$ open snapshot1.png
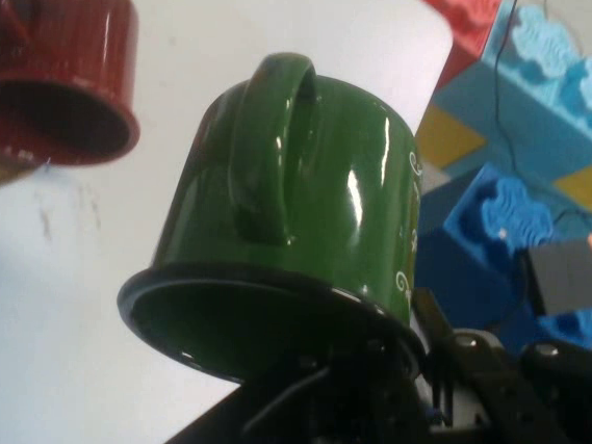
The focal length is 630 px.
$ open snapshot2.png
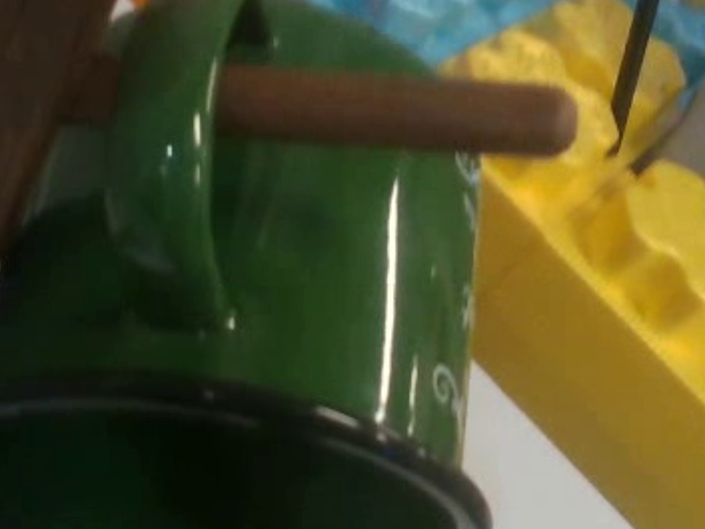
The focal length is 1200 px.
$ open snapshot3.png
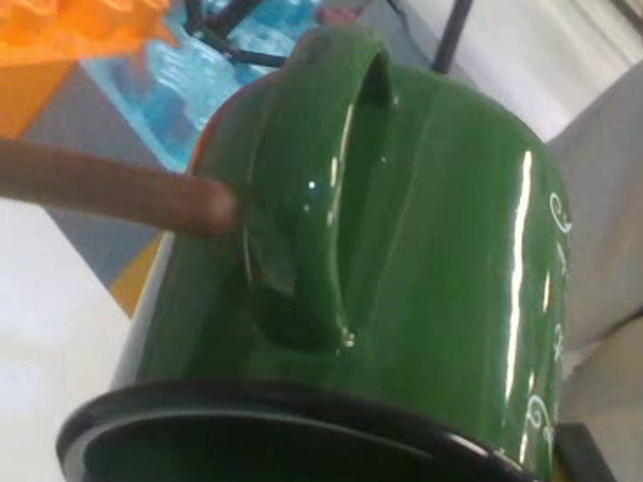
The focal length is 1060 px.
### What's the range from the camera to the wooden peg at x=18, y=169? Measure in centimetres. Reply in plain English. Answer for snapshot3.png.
Its depth is about 16.0 cm.

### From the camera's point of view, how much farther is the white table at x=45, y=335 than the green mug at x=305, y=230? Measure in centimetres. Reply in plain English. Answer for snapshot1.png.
Around 26.5 cm, I think.

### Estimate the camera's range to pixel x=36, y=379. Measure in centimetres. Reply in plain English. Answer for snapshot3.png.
Roughly 52.6 cm.

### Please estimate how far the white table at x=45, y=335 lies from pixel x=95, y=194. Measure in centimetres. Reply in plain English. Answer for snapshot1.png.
Estimated: 10.2 cm.

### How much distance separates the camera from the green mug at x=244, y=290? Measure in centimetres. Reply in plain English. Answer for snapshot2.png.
I'd say 15.8 cm.

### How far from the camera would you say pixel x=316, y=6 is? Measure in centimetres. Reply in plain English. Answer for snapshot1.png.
About 58.2 cm from the camera.

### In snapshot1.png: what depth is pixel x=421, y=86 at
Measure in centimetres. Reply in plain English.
Looks like 61.1 cm.

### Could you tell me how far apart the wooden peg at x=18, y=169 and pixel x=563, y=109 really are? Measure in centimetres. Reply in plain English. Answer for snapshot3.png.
It's about 146.1 cm.

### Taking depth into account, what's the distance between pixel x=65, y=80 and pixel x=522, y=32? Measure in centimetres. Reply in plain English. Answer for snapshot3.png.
95.0 cm

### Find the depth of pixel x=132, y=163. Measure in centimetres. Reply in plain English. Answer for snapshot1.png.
I'd estimate 46.3 cm.

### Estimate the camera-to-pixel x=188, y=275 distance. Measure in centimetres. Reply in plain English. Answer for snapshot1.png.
14.0 cm or so.

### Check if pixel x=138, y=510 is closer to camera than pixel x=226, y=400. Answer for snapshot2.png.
no

